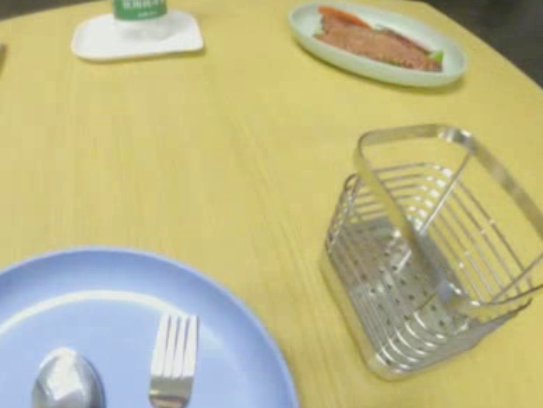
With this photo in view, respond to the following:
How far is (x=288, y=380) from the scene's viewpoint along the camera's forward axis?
0.601 feet

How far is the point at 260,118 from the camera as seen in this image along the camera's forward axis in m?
0.38

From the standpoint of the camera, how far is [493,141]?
15.74 inches

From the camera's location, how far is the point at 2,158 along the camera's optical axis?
0.32 metres

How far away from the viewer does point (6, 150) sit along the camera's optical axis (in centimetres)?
32.3

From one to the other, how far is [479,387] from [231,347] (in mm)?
142

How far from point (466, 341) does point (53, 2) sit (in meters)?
0.76

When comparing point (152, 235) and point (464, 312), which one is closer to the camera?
point (464, 312)

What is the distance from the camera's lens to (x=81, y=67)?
434 millimetres

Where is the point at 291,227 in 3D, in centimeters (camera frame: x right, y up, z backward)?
(1.2, -1.6, -28.6)

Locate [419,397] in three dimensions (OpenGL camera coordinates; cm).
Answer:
(8.2, -10.7, -20.9)

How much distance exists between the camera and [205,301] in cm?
21.9

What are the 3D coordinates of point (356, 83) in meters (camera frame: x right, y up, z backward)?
(0.090, 0.143, -0.448)

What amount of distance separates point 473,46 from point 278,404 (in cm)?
65.0

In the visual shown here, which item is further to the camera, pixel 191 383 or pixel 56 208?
pixel 56 208

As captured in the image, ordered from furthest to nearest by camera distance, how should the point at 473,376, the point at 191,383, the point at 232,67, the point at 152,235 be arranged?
the point at 232,67 → the point at 152,235 → the point at 473,376 → the point at 191,383

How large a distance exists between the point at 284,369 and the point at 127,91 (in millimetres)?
320

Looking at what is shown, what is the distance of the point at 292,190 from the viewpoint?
1.021ft

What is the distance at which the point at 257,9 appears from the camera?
23.70 inches

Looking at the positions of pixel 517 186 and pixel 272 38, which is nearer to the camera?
pixel 517 186

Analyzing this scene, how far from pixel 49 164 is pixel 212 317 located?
19.3 centimetres

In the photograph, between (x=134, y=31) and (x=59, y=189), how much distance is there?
267 mm

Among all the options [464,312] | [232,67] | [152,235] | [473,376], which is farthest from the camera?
[232,67]
